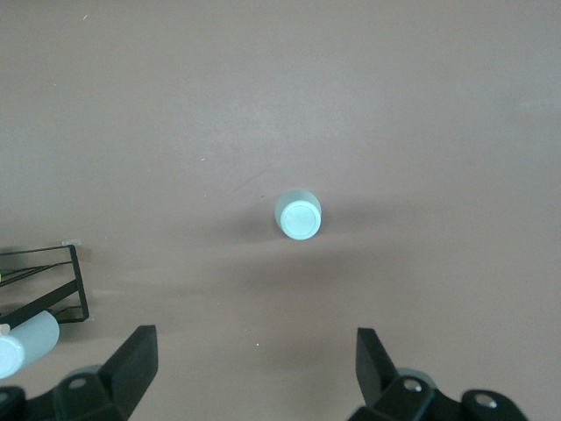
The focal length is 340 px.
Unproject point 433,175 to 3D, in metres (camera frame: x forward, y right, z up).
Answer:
(0.546, 0.243, 0.058)

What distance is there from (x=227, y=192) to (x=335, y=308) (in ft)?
0.872

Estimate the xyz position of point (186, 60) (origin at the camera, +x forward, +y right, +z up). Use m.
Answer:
(0.520, -0.149, 0.233)

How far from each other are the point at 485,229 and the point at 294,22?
451 mm

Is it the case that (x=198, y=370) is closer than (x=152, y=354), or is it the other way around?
(x=152, y=354)

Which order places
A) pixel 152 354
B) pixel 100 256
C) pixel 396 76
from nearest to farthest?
1. pixel 152 354
2. pixel 396 76
3. pixel 100 256

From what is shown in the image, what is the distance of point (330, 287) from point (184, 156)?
32.1 centimetres

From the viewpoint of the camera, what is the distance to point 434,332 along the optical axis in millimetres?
583

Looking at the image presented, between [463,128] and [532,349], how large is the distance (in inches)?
15.96

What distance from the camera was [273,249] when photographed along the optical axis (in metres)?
0.561

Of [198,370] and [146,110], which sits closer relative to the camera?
[146,110]

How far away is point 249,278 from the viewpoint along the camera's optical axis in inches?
22.36

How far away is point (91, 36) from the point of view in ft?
1.687

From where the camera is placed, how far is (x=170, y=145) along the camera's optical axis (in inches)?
21.16

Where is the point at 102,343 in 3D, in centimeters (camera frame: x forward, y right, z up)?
(58.3, -31.3, -22.8)

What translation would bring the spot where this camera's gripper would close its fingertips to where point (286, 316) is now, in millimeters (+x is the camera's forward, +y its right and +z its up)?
(414, 17, -118)

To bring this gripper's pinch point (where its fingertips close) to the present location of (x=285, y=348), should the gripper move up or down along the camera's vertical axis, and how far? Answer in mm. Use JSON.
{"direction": "down", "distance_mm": 177}

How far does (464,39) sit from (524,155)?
0.209m

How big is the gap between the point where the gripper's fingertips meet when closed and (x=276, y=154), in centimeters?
40.6

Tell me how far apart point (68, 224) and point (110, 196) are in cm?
8.6

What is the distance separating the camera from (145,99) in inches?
20.77

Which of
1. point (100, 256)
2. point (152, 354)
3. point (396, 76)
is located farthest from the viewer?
point (100, 256)

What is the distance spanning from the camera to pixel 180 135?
0.535 meters

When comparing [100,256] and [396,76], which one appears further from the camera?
[100,256]

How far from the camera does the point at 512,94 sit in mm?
529

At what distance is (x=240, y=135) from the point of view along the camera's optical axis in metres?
0.536

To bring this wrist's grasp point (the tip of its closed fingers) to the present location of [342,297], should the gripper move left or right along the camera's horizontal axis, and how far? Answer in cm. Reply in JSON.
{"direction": "right", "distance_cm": 11.2}
